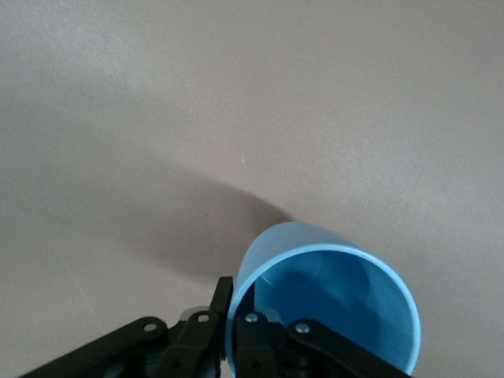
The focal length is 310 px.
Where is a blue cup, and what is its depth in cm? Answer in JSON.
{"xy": [307, 273], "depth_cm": 22.9}
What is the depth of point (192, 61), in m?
0.199
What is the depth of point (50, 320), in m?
0.224
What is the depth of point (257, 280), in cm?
22.2
